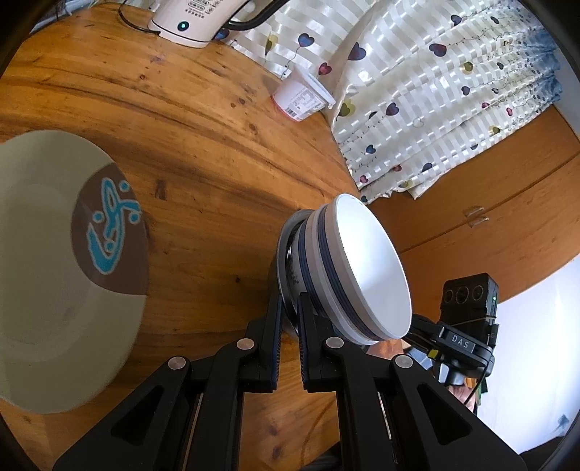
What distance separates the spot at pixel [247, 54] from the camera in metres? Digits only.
0.414
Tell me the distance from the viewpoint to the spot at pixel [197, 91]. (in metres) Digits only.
0.226
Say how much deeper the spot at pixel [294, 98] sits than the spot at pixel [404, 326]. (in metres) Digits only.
0.229
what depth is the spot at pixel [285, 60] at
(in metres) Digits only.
0.487
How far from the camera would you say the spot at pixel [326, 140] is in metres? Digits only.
0.516
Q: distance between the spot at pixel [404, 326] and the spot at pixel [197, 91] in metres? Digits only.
0.339
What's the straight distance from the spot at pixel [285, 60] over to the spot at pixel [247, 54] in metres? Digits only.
0.130
